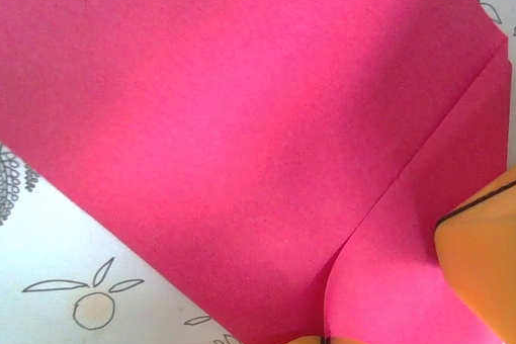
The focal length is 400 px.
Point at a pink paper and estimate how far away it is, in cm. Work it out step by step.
Pixel: (232, 114)
Opposite edges: (26, 160), (504, 160)
Span in pixels = 504 − 26 = 478 px
Physical span ≈ 10.7 cm
Depth = focal length × physical span ÷ span in pixels = 400 × 10.7 ÷ 478 = 9.0 cm
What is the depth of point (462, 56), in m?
0.09
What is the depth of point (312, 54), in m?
0.09
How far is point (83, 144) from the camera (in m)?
0.08
